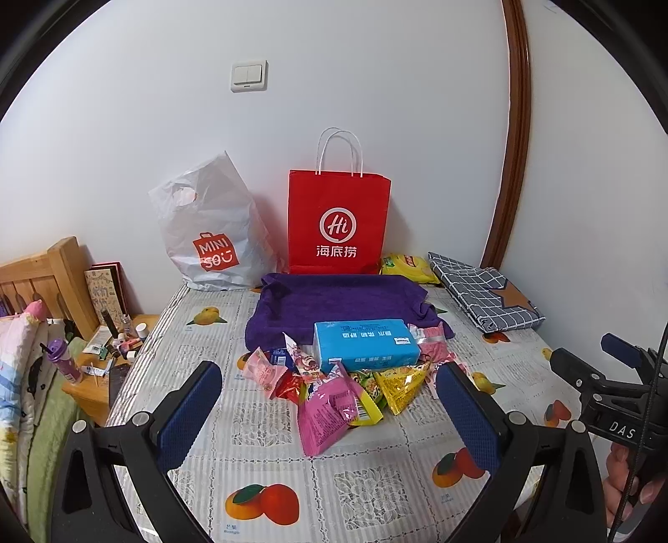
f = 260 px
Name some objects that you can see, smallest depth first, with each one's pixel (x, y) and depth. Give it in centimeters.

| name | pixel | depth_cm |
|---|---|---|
| pink snack bag | [323, 419] | 27.0 |
| yellow snack bag | [399, 386] | 33.7 |
| pink snack bag | [308, 367] | 34.8 |
| pink snack bag | [257, 368] | 35.2 |
| blue tissue pack | [382, 344] | 37.3 |
| pink snack bag | [431, 341] | 40.3 |
| white plastic bag | [213, 231] | 48.9 |
| purple towel | [292, 305] | 55.1 |
| red paper bag | [337, 220] | 57.1 |
| black checkered folded cloth | [492, 302] | 58.3 |
| yellow snack bag | [416, 269] | 68.3 |

